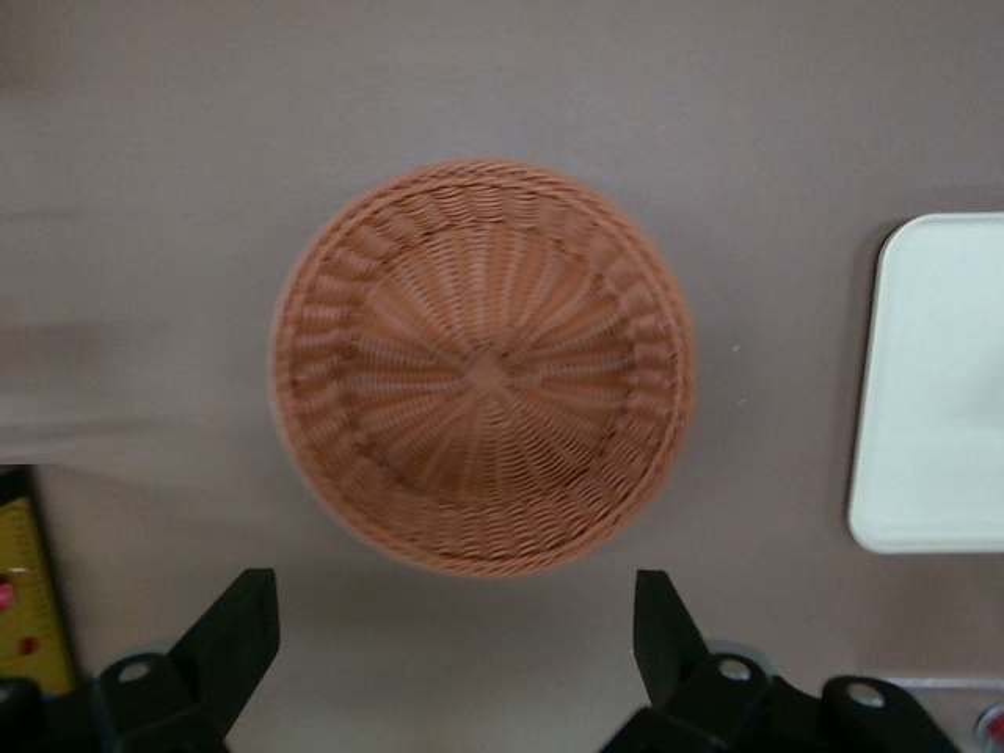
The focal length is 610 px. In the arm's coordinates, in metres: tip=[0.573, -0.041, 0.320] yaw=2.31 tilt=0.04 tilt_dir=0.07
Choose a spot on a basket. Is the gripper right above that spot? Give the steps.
Basket: pixel (483, 369)
Spot straight below the gripper: (498, 373)
Error right in the picture ≈ -0.011 m
Error up in the picture ≈ 0.003 m
Picture right, in the arm's axes = (cos(yaw), sin(yaw)) = (cos(2.31), sin(2.31)) = (-0.674, 0.739)
Picture up, in the arm's axes = (-sin(yaw), cos(yaw)) = (-0.739, -0.674)
Move = error right · picture right + error up · picture up = -0.011 · (-0.674, 0.739) + 0.003 · (-0.739, -0.674) = (0.005, -0.010) m
Goal = tip + move = (0.573, -0.041) + (0.005, -0.010) = (0.578, -0.051) m
Length of the move = √(0.005² + (-0.010)²) = 0.011 m
Lined up (within 0.02 m)? 0.011 < 0.02, so yes
